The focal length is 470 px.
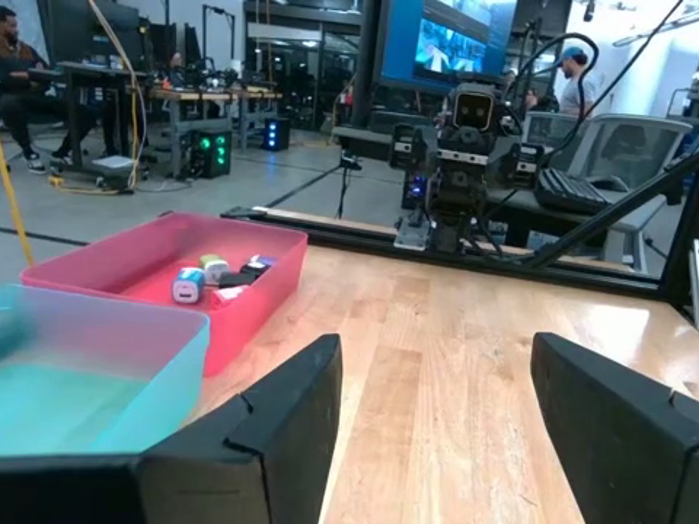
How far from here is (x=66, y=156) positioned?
4.16 metres

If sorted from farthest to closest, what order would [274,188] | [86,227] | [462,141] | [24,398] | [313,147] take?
[313,147] > [274,188] > [86,227] > [462,141] > [24,398]

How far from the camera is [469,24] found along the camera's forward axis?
126.3 cm

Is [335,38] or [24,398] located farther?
[335,38]

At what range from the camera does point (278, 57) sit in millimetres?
5113

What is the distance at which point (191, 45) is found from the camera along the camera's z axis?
4.37 m

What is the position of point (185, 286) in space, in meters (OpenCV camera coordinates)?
(-0.182, 0.027, 0.546)

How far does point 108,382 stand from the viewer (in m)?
0.41

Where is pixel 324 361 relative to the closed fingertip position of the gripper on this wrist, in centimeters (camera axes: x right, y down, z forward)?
(-2.4, -0.2, -1.8)

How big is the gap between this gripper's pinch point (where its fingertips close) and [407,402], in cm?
32.4

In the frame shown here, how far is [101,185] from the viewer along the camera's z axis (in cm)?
402.9

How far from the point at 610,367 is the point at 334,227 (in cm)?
76.3

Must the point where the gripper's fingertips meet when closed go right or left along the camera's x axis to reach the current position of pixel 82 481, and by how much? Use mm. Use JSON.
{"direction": "left", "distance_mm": 40}

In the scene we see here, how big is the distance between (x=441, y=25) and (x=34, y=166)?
410.0cm

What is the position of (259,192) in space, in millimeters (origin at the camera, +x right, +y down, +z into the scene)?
(-767, -600, 4192)

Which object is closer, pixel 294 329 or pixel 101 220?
pixel 294 329

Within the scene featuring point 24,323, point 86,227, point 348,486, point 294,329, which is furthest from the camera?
point 86,227

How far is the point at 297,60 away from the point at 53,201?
281.1 cm

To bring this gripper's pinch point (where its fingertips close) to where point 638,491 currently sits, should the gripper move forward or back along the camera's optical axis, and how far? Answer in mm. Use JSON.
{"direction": "back", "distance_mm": 44}

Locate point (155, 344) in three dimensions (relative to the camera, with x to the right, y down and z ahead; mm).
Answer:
(-160, 68, 405)

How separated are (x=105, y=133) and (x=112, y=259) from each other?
13.687 feet

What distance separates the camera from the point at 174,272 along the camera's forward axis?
0.63 metres

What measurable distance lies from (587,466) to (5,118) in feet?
15.52

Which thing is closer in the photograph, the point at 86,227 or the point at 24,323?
the point at 24,323

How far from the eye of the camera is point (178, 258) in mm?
663

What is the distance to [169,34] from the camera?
4125 millimetres

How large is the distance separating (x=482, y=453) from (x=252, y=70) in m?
5.29
